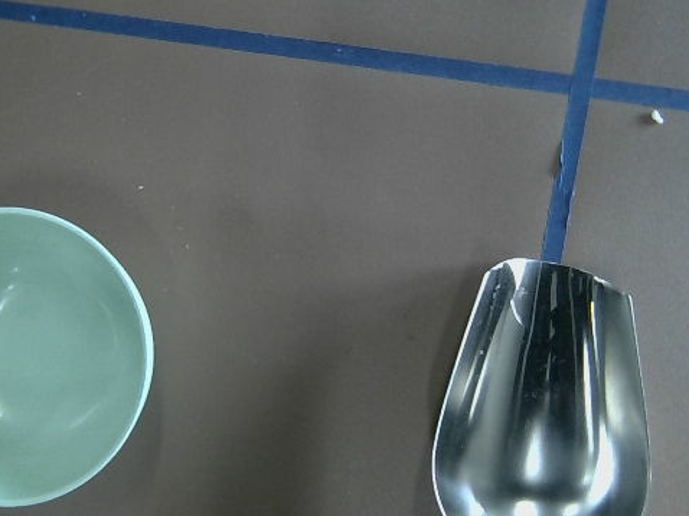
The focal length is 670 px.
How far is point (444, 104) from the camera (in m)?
0.340
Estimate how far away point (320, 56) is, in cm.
34.5
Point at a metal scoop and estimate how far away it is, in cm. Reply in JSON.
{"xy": [542, 443], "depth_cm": 32.0}
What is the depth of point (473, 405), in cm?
32.7
